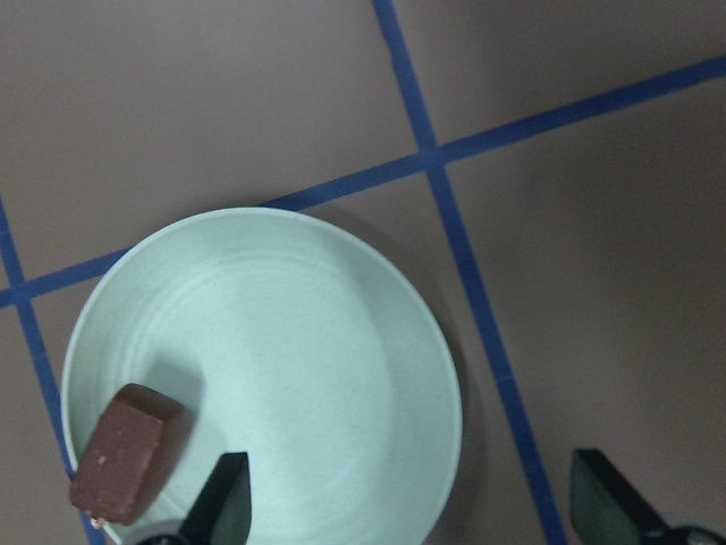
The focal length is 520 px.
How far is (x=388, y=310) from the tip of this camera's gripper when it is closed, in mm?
105

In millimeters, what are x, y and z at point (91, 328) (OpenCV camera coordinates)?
(-140, 29, 265)

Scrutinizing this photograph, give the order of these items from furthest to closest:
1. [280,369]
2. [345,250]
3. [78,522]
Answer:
[78,522], [280,369], [345,250]

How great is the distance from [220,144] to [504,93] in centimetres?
14.8

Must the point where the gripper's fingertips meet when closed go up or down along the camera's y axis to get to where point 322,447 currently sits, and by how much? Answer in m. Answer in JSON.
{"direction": "down", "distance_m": 0.033}

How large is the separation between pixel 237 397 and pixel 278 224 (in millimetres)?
96

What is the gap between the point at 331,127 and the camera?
0.888ft

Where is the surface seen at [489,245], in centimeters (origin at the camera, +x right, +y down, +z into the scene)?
(6.1, -1.3, 26.4)

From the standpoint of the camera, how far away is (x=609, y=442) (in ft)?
0.852

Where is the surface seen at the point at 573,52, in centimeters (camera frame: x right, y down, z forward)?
(10.1, -10.7, 25.7)

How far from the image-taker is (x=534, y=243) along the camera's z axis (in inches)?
10.28

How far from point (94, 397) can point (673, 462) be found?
0.968ft

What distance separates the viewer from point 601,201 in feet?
0.843

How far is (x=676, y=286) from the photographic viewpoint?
25.4cm

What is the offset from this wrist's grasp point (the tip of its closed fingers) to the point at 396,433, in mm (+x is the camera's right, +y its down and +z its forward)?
(3, 23, 105)

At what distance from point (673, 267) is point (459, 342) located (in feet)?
0.358

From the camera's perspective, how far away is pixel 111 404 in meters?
0.257

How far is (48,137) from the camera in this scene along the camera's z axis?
11.35 inches

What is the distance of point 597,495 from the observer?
0.420ft

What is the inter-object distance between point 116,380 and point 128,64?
17.0cm

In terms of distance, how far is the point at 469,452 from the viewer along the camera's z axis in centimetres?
26.7

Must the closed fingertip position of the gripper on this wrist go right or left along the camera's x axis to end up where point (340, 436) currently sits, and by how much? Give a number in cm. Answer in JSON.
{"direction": "left", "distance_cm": 2.6}

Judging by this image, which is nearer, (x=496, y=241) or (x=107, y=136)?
(x=496, y=241)

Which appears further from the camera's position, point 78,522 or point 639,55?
point 78,522

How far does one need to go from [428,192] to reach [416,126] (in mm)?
34

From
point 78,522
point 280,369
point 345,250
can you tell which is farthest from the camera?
point 78,522

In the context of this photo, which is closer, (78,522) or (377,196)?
(377,196)
